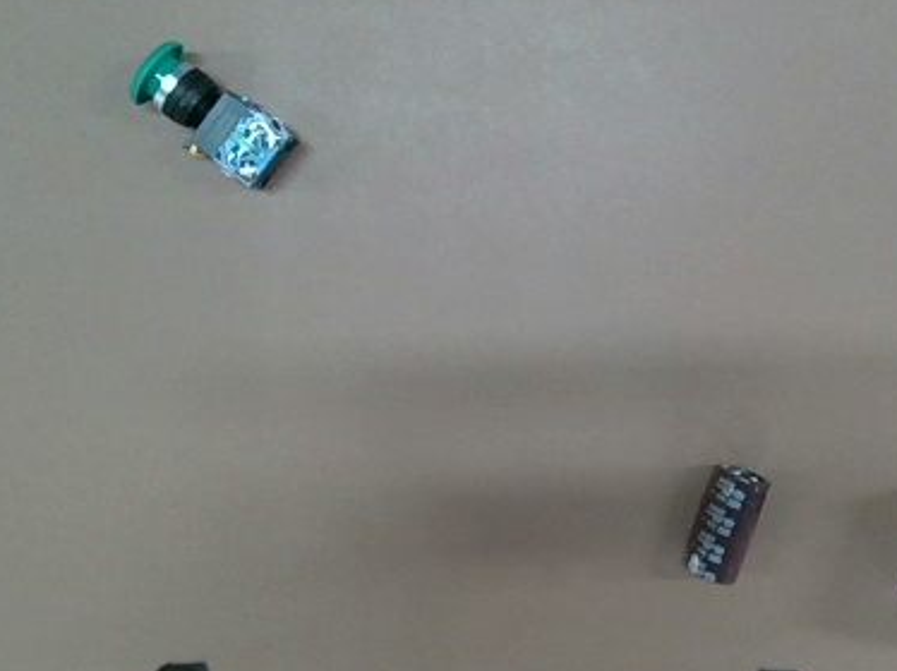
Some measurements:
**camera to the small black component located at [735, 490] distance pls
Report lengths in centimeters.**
approximately 51 cm

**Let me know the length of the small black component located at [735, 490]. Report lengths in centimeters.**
approximately 7 cm

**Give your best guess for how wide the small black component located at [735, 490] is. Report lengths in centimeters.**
approximately 3 cm

